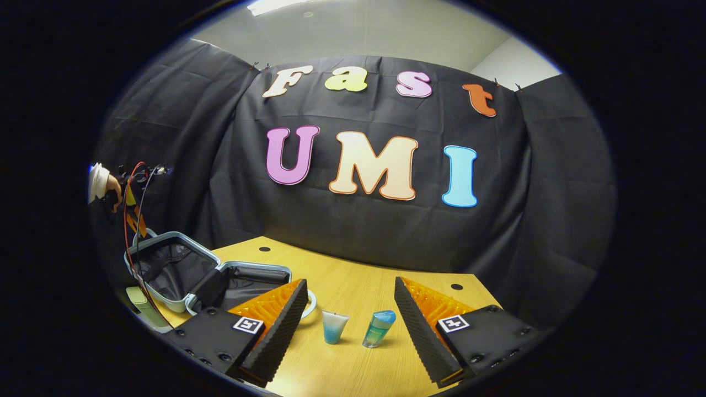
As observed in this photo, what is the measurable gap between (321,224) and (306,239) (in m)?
0.116

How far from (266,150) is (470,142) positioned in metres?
0.976

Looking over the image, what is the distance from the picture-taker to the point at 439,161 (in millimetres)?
653

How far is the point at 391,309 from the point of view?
0.430m

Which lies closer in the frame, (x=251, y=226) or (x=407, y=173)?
(x=407, y=173)

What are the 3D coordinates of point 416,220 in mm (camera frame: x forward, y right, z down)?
(670, 250, 68)

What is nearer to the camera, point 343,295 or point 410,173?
point 343,295

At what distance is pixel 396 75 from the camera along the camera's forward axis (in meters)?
0.674

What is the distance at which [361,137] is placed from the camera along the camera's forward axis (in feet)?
2.293

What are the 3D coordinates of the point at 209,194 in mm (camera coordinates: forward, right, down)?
(799, -876, -76)

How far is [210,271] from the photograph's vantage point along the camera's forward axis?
0.329 metres

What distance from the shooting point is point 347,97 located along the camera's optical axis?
71.2 centimetres

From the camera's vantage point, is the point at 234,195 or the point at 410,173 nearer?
the point at 410,173

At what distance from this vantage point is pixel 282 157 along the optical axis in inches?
29.05

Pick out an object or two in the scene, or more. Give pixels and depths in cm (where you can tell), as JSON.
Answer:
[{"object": "suitcase", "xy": [182, 270]}, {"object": "desk", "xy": [353, 275], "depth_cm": 61.7}, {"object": "blue cap", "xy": [385, 317], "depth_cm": 24.1}]

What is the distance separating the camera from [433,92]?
646mm

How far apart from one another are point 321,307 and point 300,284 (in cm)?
37.7

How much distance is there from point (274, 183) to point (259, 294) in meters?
0.557
